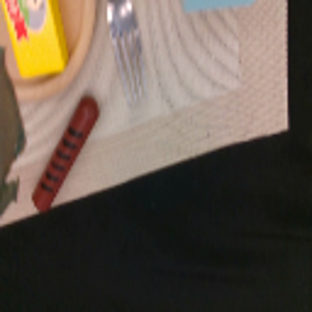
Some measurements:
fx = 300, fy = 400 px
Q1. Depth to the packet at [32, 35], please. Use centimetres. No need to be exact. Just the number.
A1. 23

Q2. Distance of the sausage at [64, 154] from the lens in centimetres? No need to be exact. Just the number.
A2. 27

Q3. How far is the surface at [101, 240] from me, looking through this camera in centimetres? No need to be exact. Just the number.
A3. 33

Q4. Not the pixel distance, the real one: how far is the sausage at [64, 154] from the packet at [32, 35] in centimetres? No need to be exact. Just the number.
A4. 8

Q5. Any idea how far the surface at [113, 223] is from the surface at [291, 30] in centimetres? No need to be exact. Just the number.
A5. 21

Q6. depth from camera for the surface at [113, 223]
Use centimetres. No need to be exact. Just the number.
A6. 32

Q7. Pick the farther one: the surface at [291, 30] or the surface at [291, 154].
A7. surface at [291, 154]

